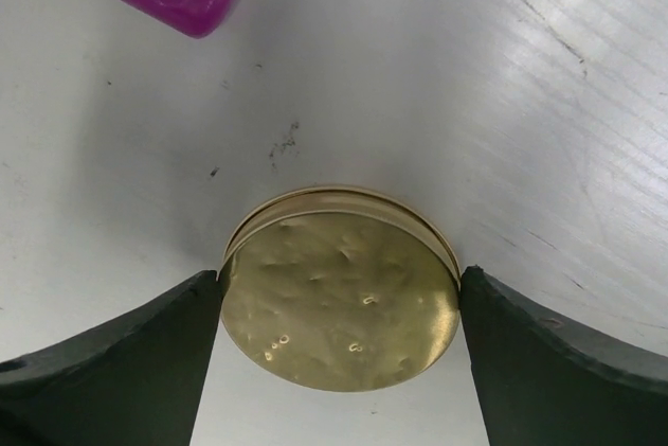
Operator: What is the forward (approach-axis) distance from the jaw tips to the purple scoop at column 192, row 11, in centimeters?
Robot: Estimated 2.3 cm.
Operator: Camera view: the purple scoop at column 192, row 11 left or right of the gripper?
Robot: Easy: left.
